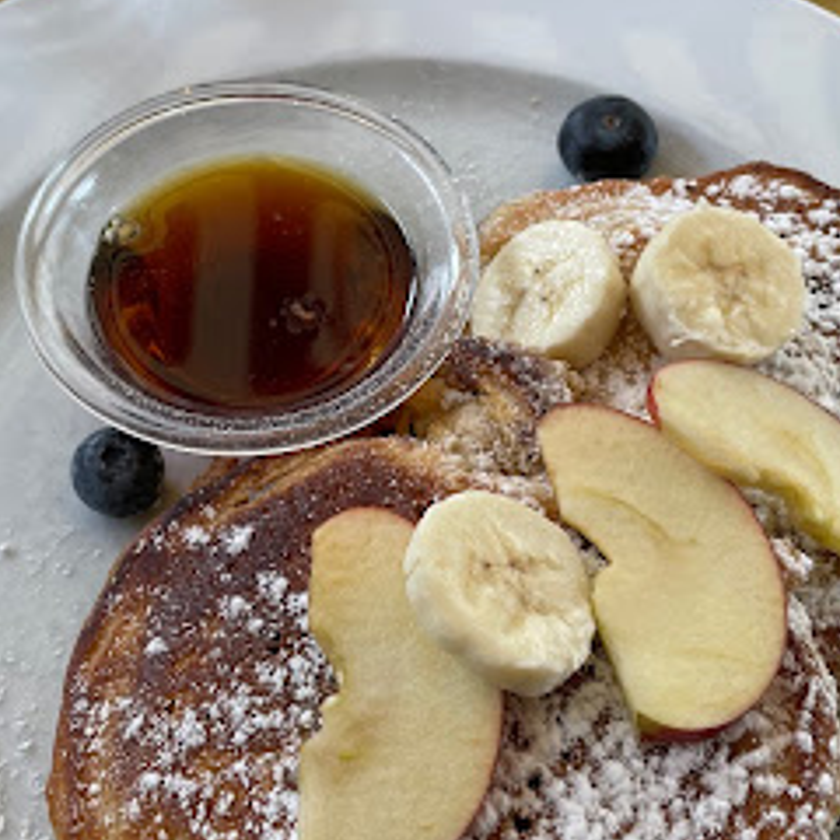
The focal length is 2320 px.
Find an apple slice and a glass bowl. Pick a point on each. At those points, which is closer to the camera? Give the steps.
Apple slice: pixel (386, 722), depth ≈ 41.8 cm
Glass bowl: pixel (208, 145), depth ≈ 51.8 cm
Comparison: 41.8 < 51.8
Closer to the camera: apple slice
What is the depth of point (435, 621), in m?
0.42
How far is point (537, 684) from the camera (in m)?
0.42
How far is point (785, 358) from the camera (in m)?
0.47
